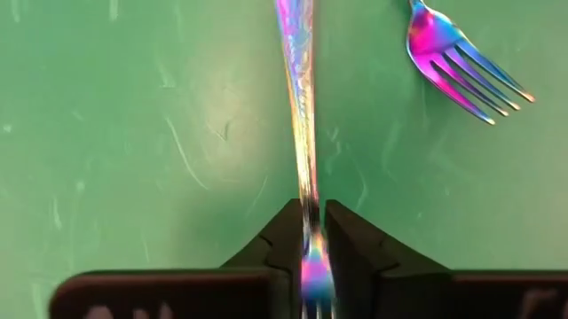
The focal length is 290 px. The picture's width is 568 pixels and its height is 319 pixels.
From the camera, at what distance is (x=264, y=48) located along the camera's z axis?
127 millimetres

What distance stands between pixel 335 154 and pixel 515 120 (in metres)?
0.079

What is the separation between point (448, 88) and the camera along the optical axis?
11.9 cm

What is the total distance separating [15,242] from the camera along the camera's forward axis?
0.137m

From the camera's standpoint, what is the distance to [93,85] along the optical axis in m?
0.132

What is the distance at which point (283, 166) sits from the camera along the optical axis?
129 mm

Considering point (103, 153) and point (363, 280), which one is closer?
point (363, 280)

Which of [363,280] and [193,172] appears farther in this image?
[193,172]

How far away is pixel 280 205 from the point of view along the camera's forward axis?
130 millimetres

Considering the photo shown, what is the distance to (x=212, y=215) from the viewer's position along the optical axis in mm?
132

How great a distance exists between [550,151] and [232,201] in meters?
0.141

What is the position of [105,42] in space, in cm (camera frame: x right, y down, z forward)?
(-8.4, -5.5, 13.1)

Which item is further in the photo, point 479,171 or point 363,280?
point 479,171

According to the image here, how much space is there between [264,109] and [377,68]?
0.052 meters

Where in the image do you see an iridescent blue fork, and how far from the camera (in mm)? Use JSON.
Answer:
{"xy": [298, 105], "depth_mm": 127}

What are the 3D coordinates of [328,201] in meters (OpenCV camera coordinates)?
(0.015, 0.014, 0.104)

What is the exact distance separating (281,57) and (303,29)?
15 millimetres

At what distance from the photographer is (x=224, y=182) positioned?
0.131 metres
